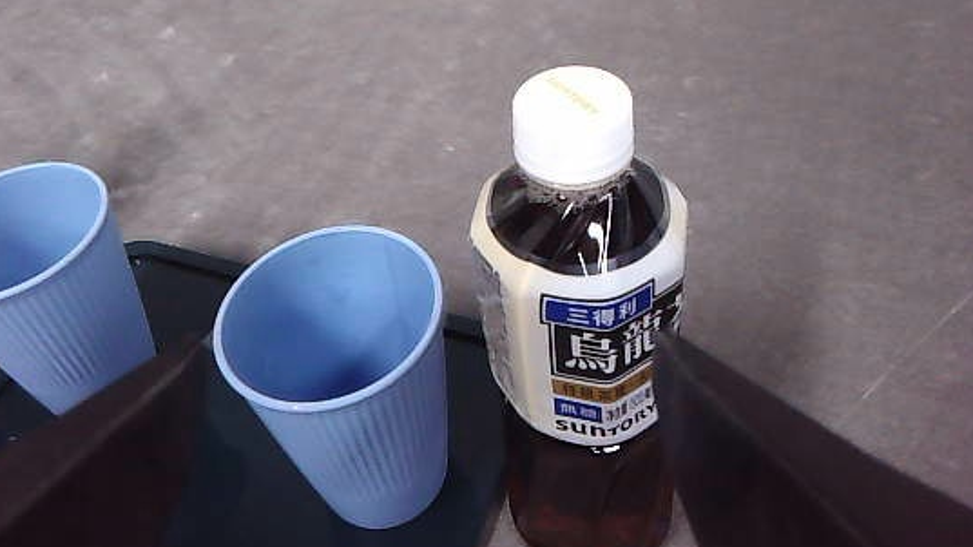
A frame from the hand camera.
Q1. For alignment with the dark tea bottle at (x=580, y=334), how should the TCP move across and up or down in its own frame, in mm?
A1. 40 millimetres right and 49 millimetres down

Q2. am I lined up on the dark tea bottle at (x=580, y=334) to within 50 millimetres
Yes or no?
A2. no

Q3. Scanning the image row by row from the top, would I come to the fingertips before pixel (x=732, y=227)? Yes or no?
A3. no

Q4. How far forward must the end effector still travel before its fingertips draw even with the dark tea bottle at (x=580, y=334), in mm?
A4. 83 millimetres

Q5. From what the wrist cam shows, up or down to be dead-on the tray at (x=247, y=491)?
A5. down

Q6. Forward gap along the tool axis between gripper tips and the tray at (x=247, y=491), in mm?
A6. 177 millimetres

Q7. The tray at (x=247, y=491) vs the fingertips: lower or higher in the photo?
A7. lower

